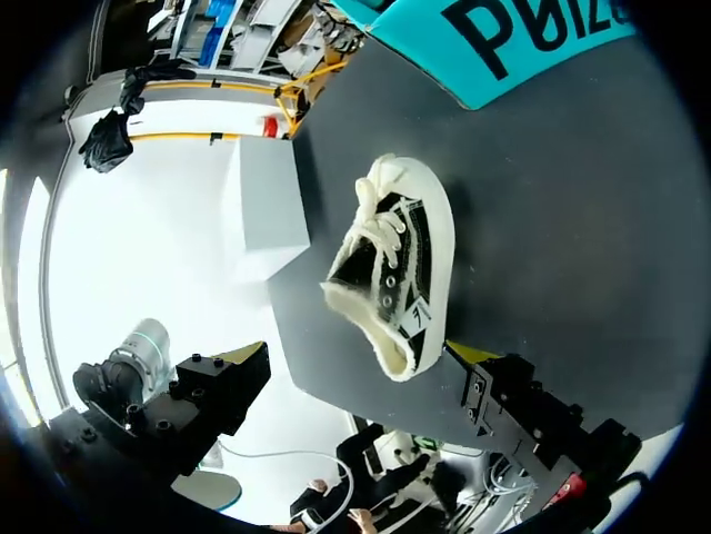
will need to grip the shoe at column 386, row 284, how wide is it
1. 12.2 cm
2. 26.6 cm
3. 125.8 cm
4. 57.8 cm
1
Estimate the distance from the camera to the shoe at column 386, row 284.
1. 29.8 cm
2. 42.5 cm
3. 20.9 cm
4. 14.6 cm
3
